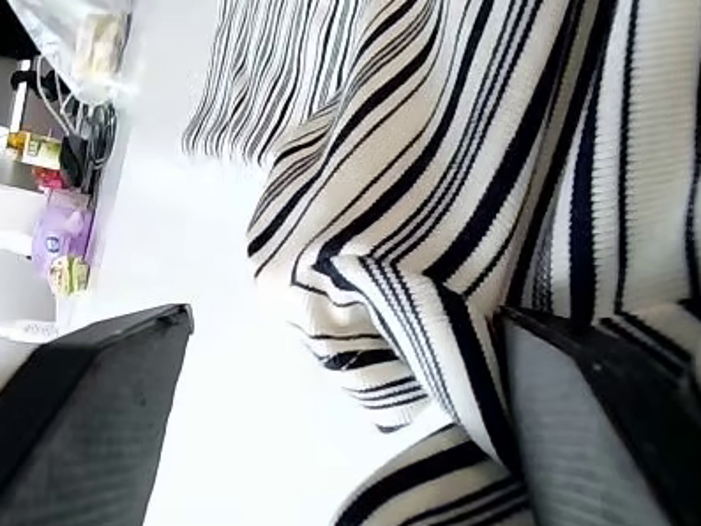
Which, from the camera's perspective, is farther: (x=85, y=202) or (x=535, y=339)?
(x=85, y=202)

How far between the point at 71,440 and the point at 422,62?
119 millimetres

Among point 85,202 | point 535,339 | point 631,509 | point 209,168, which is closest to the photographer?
point 631,509

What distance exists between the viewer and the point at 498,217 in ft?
0.359

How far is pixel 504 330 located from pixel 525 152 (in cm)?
3.9

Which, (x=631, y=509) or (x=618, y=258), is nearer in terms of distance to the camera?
(x=631, y=509)

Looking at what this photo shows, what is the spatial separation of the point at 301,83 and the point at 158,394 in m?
0.168

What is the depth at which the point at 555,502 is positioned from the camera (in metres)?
0.074

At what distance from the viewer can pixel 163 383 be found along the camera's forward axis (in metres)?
0.089

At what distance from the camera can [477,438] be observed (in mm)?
95

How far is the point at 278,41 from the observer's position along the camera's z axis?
257 millimetres

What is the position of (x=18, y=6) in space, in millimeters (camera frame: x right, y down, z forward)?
(-468, -361, 784)

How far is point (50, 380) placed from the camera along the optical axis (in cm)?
6.5

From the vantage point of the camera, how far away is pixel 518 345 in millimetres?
85

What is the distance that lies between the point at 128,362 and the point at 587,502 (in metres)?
0.065

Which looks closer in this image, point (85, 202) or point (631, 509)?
point (631, 509)

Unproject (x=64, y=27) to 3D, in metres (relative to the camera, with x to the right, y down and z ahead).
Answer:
(-0.416, -0.342, 0.809)

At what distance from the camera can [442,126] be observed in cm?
12.8

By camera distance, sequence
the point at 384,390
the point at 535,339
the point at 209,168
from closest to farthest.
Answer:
the point at 535,339, the point at 384,390, the point at 209,168

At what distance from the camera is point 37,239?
81.1 centimetres

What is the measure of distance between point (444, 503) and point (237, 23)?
295mm

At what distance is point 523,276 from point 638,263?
0.82 inches

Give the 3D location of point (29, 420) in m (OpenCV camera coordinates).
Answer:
(-0.036, 0.018, 0.060)
